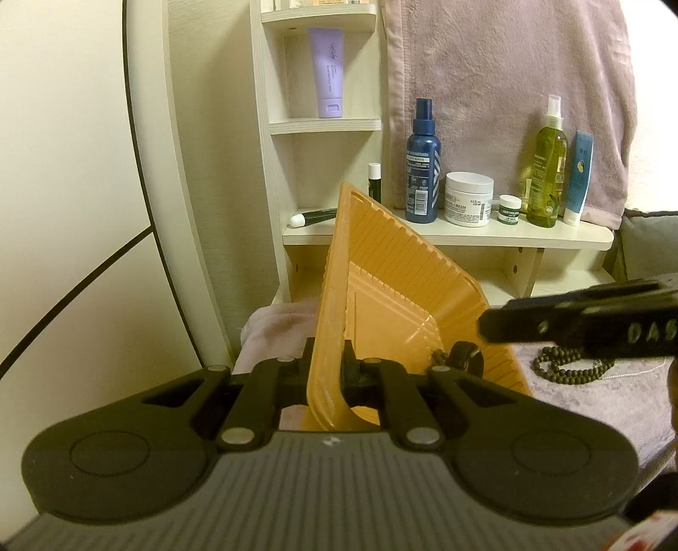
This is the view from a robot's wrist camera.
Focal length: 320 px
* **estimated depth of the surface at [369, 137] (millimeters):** 385
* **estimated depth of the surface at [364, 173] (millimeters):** 410
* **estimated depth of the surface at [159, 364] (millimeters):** 430
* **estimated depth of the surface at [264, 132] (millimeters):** 303
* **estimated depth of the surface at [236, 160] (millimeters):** 423
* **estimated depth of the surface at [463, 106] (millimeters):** 336
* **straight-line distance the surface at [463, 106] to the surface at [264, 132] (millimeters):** 247
